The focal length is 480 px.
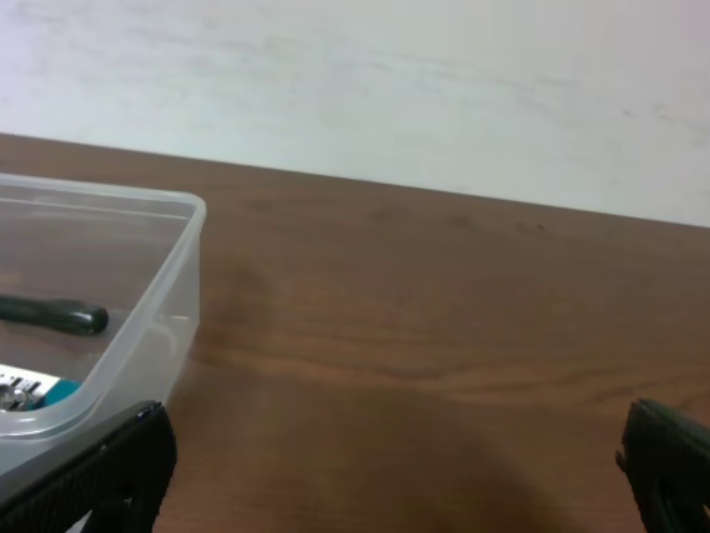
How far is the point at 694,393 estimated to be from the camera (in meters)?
0.346

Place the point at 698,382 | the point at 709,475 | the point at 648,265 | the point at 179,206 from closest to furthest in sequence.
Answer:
the point at 709,475 → the point at 179,206 → the point at 698,382 → the point at 648,265

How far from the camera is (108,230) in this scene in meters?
0.329

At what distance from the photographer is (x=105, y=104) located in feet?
1.905

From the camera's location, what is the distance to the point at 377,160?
58.6 centimetres

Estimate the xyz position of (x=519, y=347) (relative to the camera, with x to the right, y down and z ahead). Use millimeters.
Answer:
(132, 64, 374)

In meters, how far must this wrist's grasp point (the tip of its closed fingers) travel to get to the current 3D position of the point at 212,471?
0.207

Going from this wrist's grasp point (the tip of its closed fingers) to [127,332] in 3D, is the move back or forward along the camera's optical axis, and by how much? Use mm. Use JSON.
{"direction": "forward", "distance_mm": 128}

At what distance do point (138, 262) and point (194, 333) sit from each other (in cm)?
6.3

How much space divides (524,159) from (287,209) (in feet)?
0.953

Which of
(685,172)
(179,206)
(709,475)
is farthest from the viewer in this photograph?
(685,172)

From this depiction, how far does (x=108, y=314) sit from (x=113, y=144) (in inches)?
12.97

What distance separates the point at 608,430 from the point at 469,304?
0.148 meters

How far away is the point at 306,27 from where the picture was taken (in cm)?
50.9

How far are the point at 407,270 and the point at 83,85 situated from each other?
435 mm

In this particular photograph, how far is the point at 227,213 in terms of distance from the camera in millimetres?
509

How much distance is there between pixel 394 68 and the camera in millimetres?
524

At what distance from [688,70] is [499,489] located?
505 mm

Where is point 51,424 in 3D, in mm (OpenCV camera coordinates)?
(-111, 58, 182)

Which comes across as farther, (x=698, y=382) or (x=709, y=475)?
(x=698, y=382)

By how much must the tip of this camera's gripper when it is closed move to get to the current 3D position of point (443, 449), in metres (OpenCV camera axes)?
(0.048, 0.077, 0.196)

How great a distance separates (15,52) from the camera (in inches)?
22.01

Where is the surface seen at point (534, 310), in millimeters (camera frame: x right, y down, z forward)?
(161, 39, 417)

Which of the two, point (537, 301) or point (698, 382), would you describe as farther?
point (537, 301)

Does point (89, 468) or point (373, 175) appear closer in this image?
point (89, 468)

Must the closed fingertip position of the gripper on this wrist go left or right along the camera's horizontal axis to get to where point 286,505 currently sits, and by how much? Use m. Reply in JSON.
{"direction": "left", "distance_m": 0.042}

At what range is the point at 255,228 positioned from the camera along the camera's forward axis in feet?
1.603
